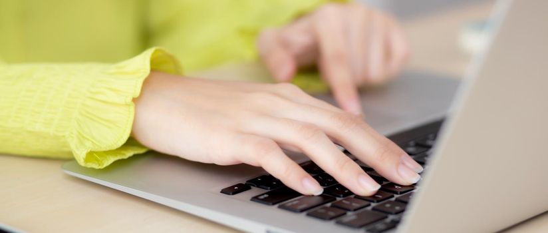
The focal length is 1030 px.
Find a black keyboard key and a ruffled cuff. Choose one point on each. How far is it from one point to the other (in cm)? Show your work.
Black keyboard key: at (306, 203), depth: about 47.9 cm
Ruffled cuff: at (114, 109), depth: about 55.7 cm
Offset across the image: about 11.0 cm
Depth offset = 55.7 - 47.9 = 7.8 cm
Total distance = sqrt(offset across the image^2 + depth offset^2) = sqrt(11.0^2 + 7.8^2) = 13.5 cm
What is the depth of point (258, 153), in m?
0.514
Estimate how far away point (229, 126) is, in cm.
54.0
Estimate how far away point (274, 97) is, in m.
0.557
